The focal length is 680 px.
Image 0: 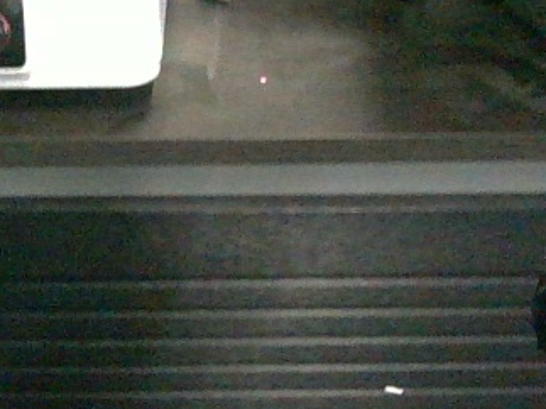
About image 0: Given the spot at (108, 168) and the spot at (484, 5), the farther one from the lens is the spot at (484, 5).
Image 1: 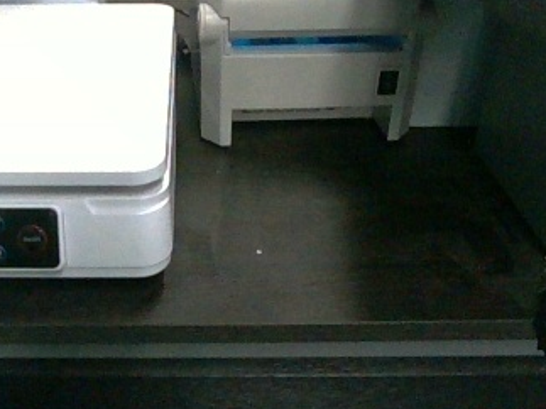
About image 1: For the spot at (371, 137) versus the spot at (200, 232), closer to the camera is the spot at (200, 232).
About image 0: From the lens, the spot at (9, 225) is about 33 centimeters away.
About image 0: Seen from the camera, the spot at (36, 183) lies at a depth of 33 centimeters.
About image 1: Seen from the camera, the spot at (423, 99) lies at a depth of 58 centimeters.
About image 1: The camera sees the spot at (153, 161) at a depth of 37 centimeters.
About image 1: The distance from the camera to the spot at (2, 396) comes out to 41 centimeters.
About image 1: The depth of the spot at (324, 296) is 43 centimeters.
